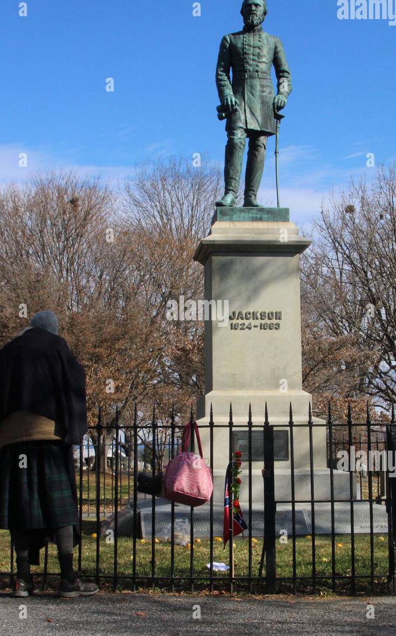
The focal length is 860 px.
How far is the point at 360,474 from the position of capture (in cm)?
1644

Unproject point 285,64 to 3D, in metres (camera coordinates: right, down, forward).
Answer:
(1.27, -3.66, 12.50)

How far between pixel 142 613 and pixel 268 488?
1.49 metres

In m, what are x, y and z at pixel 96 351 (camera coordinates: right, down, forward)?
(-3.14, 1.05, 26.70)

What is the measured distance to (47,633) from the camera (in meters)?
5.49

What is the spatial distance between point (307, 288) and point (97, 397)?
28.8 feet

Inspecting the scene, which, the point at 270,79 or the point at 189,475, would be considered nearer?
the point at 189,475

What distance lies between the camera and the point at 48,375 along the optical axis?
6.49 meters

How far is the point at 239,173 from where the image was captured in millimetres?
12530

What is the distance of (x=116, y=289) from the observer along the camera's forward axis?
32188 millimetres

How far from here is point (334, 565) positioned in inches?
289

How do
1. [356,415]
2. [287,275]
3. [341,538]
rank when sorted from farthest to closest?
[356,415], [287,275], [341,538]

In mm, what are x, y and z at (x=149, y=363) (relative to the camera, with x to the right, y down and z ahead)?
(-1734, 1611, 30422)

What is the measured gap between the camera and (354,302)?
28.1 metres

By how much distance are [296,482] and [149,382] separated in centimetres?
2142

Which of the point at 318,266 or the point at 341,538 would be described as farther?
the point at 318,266

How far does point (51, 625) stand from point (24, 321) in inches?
890

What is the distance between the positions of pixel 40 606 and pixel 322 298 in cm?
2337

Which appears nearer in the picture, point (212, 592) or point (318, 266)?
point (212, 592)

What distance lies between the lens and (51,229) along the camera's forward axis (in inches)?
1284

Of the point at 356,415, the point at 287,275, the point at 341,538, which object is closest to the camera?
the point at 341,538

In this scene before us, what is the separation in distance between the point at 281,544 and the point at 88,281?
76.7 ft

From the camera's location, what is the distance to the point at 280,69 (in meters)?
12.5
